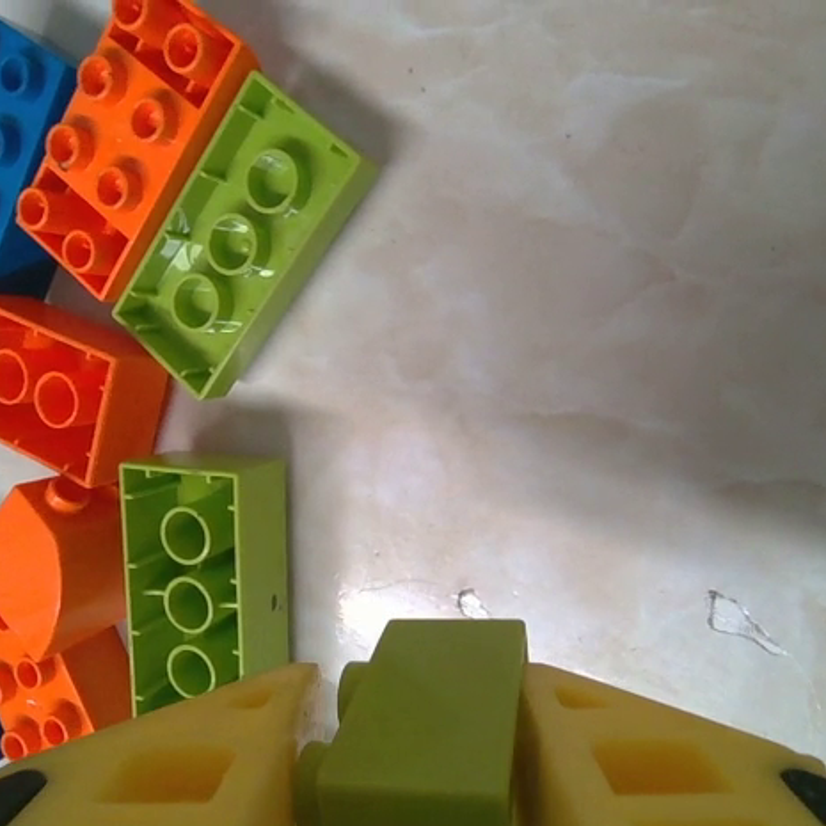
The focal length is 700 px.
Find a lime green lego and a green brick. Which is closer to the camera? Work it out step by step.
Lime green lego: pixel (203, 516), depth: about 15.1 cm
Green brick: pixel (413, 777), depth: about 6.9 cm
Compare the depths: 6.9 < 15.1
Closer: green brick
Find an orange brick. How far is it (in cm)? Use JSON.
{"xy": [167, 70], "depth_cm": 14.5}
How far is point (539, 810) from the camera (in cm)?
7.2
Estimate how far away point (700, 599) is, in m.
0.138
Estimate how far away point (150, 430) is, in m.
0.170
